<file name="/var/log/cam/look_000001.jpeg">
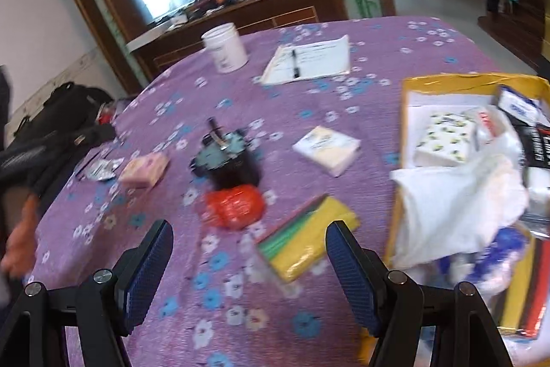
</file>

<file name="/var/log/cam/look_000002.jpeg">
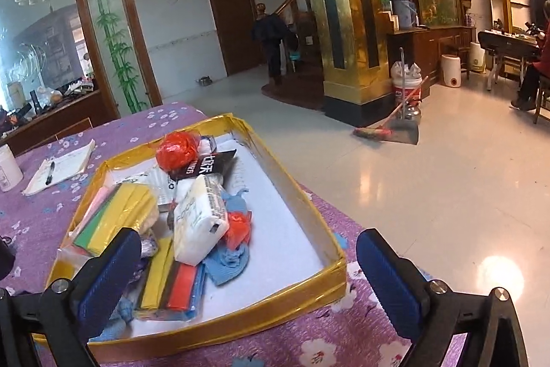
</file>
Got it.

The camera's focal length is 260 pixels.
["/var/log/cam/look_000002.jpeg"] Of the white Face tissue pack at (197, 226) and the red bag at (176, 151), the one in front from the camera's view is the white Face tissue pack.
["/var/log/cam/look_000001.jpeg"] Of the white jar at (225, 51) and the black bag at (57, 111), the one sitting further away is the black bag.
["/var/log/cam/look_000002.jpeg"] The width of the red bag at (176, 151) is 45mm.
